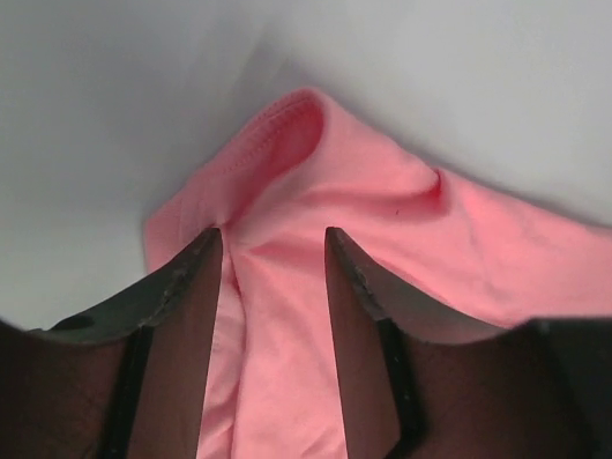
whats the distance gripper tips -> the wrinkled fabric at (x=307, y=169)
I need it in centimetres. Something like 3 cm.
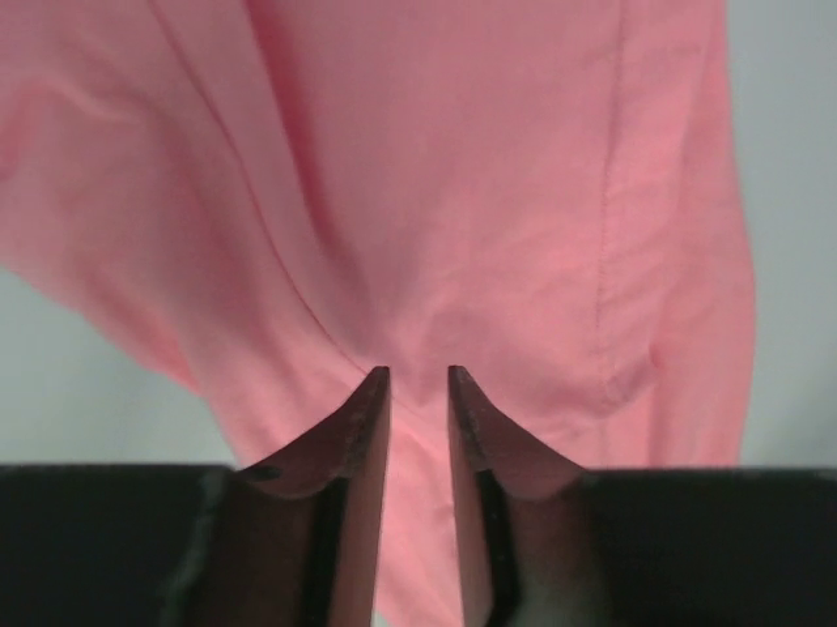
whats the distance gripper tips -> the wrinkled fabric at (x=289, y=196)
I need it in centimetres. Something like 6 cm.
